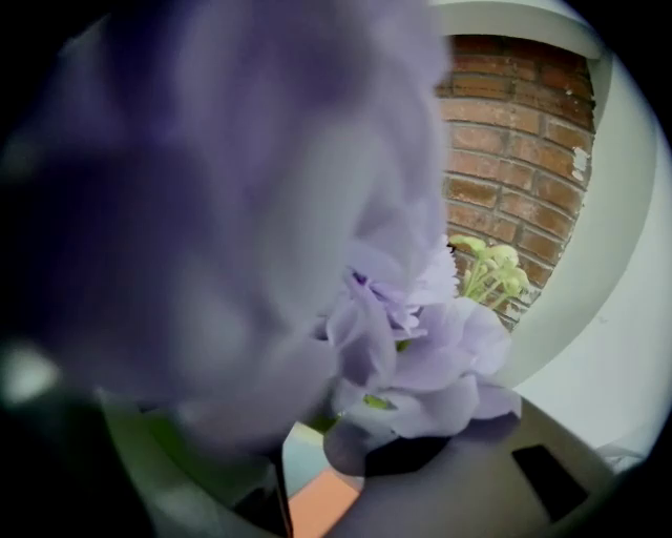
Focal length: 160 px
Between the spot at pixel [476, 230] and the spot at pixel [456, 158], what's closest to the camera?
the spot at pixel [456, 158]
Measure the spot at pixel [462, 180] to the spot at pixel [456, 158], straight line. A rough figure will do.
51 mm
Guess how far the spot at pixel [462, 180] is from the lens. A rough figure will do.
264 mm
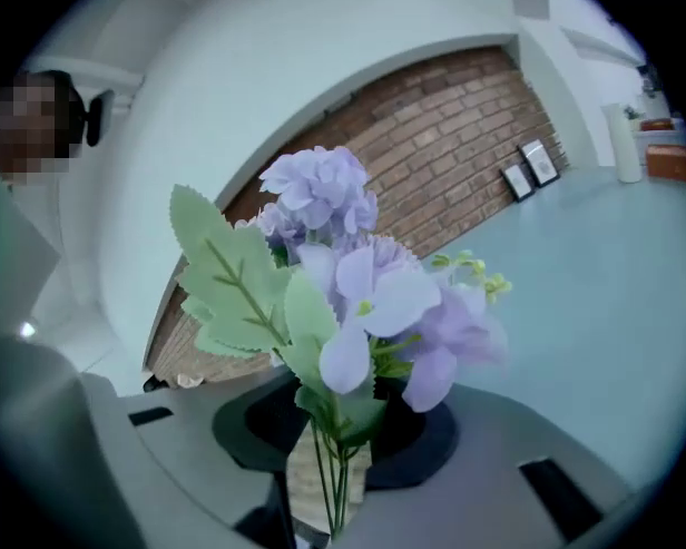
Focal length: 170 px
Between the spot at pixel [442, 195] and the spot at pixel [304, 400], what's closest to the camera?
the spot at pixel [304, 400]
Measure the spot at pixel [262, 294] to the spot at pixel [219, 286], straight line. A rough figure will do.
19 mm
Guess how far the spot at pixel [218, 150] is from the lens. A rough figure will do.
470 mm
